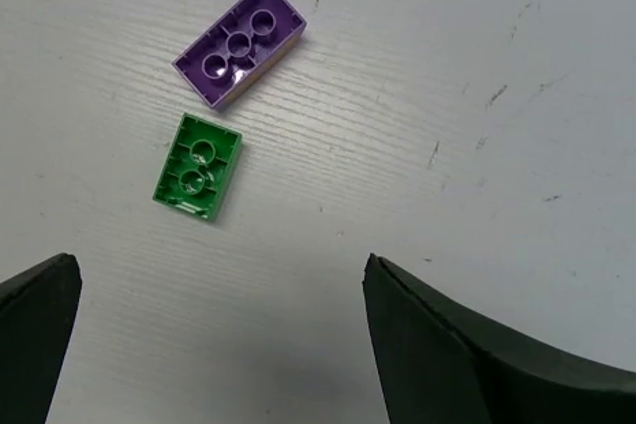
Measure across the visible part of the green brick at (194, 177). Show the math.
Physical size ≈ 4.7 cm
Endpoints: (183, 211), (214, 125)
Size in pixels = √((214 − 183)² + (211 − 125)²) = 91 px
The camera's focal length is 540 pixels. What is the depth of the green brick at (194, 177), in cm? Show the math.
Depth = focal length × physical size ÷ size in pixels = 540 × 4.7 ÷ 91 = 27.9 cm
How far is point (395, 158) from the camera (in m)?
0.280
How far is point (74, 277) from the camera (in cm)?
15.1
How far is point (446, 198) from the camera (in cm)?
27.8
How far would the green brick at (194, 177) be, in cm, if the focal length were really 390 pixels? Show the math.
Depth = focal length × physical size ÷ size in pixels = 390 × 4.7 ÷ 91 = 20.1 cm
